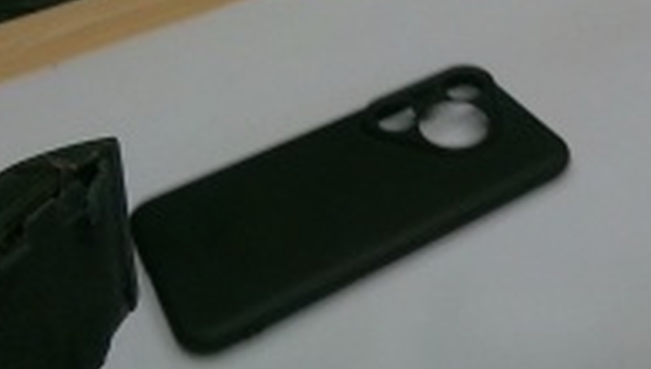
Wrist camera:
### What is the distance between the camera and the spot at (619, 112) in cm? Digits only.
30.5

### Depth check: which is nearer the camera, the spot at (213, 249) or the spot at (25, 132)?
spot at (213, 249)

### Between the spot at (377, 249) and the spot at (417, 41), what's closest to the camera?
spot at (377, 249)

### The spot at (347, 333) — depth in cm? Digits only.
24.9

